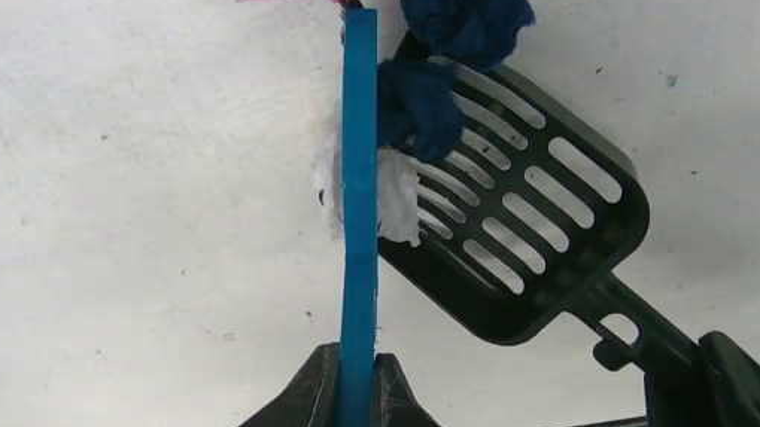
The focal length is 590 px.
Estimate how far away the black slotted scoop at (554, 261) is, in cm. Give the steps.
Actual span ≈ 9.0 cm
Edges: (519, 343), (608, 142)
Span in the image = √((608 - 519)² + (343 - 142)²) = 220 px
Distance from the camera = focal length · actual span / span in the image = 590 · 9.0 / 220 = 24.1 cm
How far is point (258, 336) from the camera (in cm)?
34.1
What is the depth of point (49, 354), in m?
0.362
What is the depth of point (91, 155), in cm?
26.6
